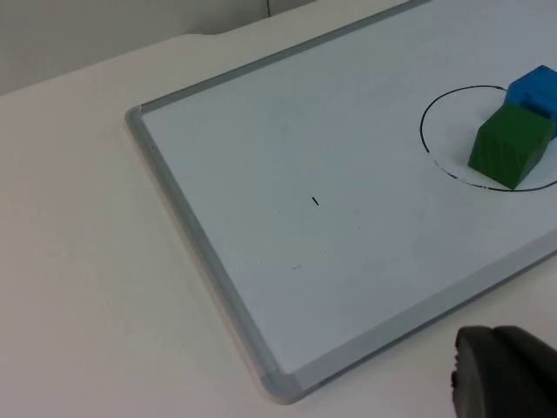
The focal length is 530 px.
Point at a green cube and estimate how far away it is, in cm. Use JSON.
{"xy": [513, 139], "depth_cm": 46.5}
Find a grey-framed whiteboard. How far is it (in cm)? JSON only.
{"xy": [341, 230], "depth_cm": 48.0}
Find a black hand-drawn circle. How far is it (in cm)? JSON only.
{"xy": [480, 86], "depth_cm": 59.1}
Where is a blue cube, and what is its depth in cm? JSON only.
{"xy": [533, 91], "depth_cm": 49.8}
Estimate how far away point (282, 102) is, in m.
0.603
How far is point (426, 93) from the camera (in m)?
0.591
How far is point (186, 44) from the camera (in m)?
0.707
